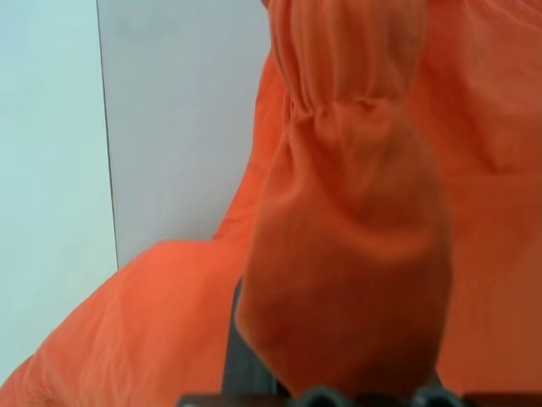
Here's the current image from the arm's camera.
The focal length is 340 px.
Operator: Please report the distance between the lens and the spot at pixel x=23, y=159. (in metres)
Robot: 0.306 m.
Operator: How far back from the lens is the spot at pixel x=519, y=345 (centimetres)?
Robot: 13.9 cm.
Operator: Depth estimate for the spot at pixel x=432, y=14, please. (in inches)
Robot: 6.2 in.
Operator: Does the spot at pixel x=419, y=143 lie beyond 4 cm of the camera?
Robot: Yep.
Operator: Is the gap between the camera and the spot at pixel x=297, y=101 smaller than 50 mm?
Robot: Nope.
